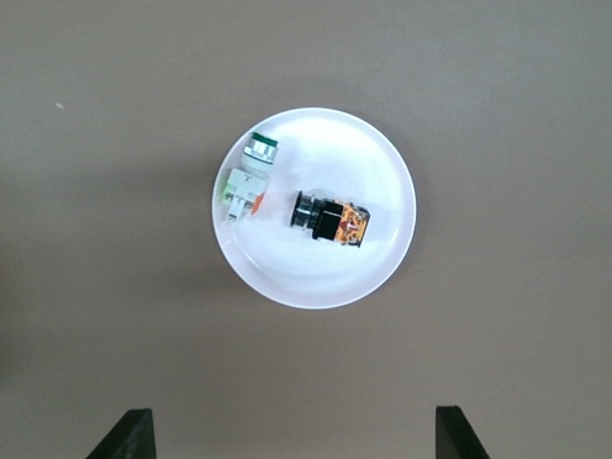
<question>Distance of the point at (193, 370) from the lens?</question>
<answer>Approximately 49.6 cm.</answer>
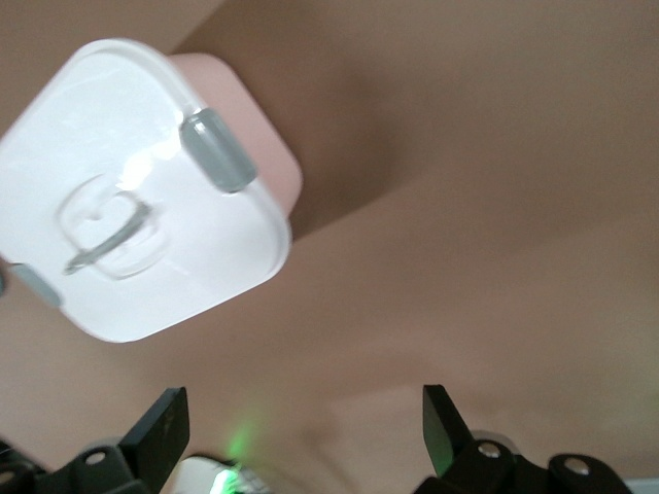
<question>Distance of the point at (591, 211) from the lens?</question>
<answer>Approximately 42.2 cm.</answer>
